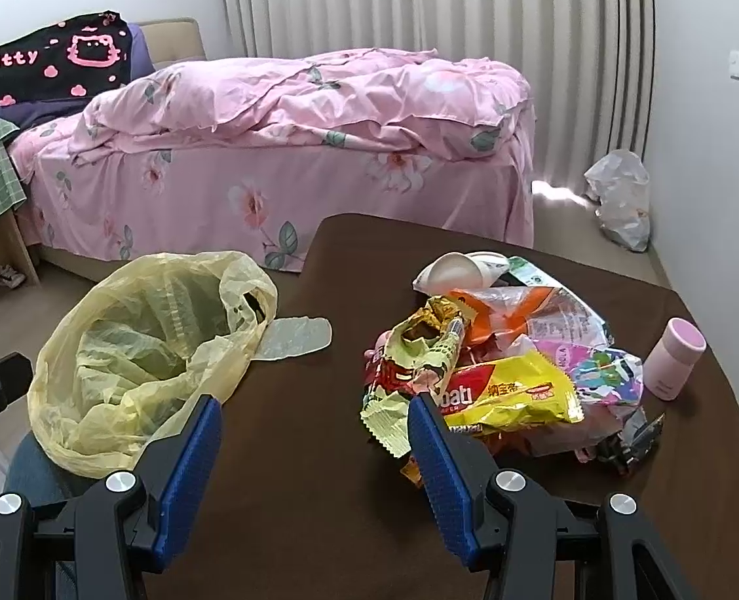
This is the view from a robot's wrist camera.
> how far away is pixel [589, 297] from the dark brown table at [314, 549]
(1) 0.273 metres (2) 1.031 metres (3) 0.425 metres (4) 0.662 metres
3
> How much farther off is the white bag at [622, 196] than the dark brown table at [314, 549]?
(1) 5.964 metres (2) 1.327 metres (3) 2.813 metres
2
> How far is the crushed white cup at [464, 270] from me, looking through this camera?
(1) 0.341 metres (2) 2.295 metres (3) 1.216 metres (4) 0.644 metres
1
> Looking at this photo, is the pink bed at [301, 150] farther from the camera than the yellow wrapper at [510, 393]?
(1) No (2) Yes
2
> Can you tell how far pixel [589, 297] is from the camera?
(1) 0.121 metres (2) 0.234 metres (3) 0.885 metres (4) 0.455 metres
4
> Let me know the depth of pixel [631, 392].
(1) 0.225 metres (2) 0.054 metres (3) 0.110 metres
1
